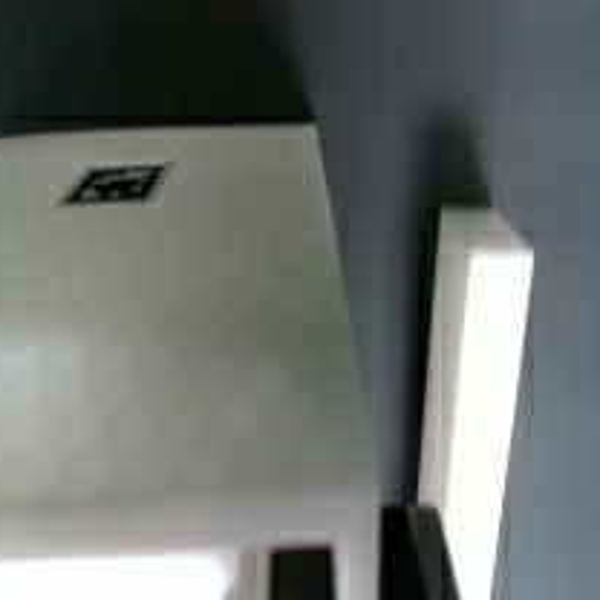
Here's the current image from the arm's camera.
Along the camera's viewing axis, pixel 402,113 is 16.5 centimetres out.
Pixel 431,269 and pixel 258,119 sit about 7.4 centimetres from each other.
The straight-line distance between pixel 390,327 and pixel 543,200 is 6.4 centimetres.
